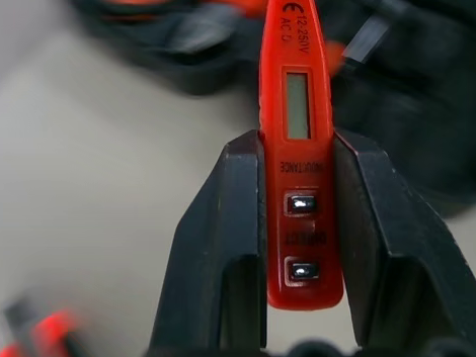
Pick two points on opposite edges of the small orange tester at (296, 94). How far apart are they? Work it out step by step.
Real size ≈ 1.6 cm
Edge pixels: (261, 96), (329, 93)
Size in pixels = √((329 - 261)² + (96 - 93)²) = 68 px
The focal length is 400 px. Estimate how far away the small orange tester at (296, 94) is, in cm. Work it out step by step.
Distance = focal length · real size / size in pixels = 400 · 1.6 / 68 = 9.4 cm
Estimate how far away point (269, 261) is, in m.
0.084
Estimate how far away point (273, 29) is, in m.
0.099
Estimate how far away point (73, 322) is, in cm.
14.6
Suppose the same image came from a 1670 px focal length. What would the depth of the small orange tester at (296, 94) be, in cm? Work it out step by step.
Distance = focal length · real size / size in pixels = 1670 · 1.6 / 68 = 39.3 cm
